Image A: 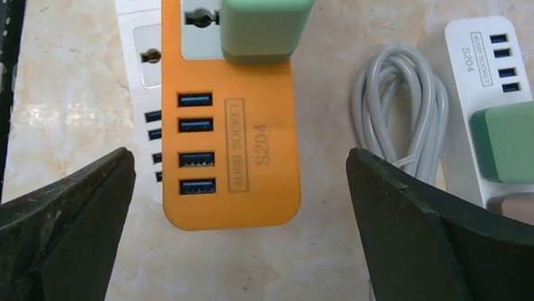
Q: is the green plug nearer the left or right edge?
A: right
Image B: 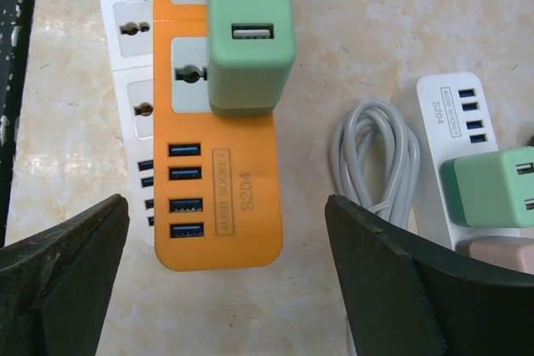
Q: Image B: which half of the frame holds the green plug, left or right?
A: right
